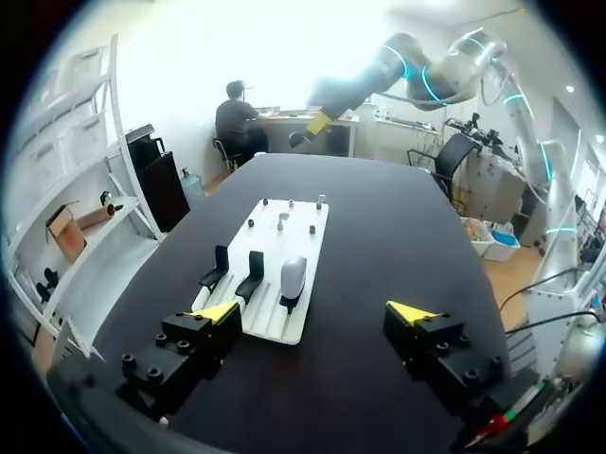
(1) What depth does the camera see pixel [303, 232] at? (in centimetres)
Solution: 35.8cm
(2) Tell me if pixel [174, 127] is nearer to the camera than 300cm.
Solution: Yes
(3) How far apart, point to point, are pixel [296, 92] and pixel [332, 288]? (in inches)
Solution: 118.5in
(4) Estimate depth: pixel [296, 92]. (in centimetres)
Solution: 239.4cm
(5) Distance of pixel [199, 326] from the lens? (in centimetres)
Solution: 6.5cm
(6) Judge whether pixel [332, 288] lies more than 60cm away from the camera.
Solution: No
